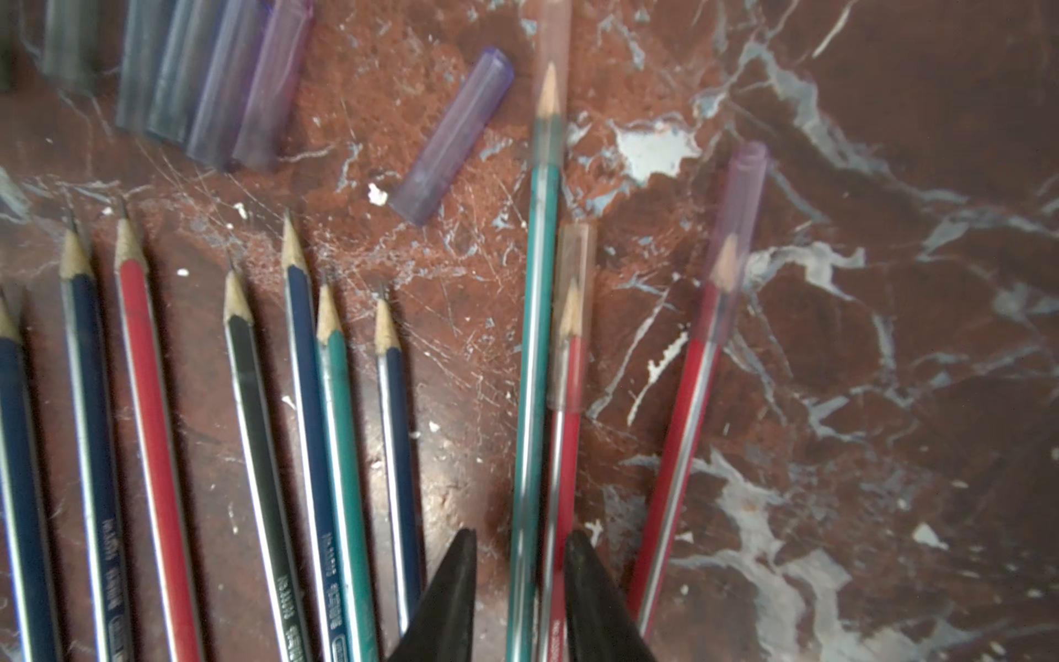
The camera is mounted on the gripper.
Input: What is the true 3D distance from the dark blue pencil seen at (90, 387) to the teal pencil seen at (354, 571)? Use a full sentence.
Output: The 3D distance between the dark blue pencil seen at (90, 387) and the teal pencil seen at (354, 571) comes to 9.5 cm.
Input: The black pencil seen at (273, 536) from the purple cap seen at (417, 198), distance? Use a full sentence.
Output: The black pencil seen at (273, 536) and the purple cap seen at (417, 198) are 9.8 cm apart.
Input: To grasp the purple cap seen at (417, 198), what opening width is needed? Use a full sentence.
Output: From the image, the width of the purple cap seen at (417, 198) is estimated at 1.1 cm.
Input: Roughly how long would you say the purple cap seen at (417, 198) is? Use a full sentence.
Output: The longest side of the purple cap seen at (417, 198) is approximately 5.0 cm.
Input: How far back from the lens is the purple cap seen at (417, 198)? Use a full sentence.
Output: The distance from the camera to the purple cap seen at (417, 198) comes out to 10.2 cm.
